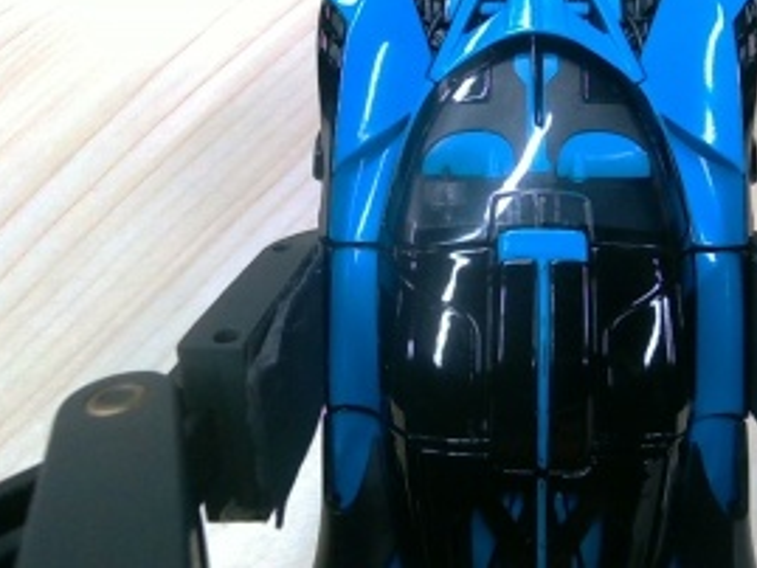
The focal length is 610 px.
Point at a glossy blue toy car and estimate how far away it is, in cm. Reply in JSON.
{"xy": [538, 21], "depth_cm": 8.4}
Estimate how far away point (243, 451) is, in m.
0.065
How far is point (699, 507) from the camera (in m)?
0.079
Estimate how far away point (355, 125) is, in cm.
8.1
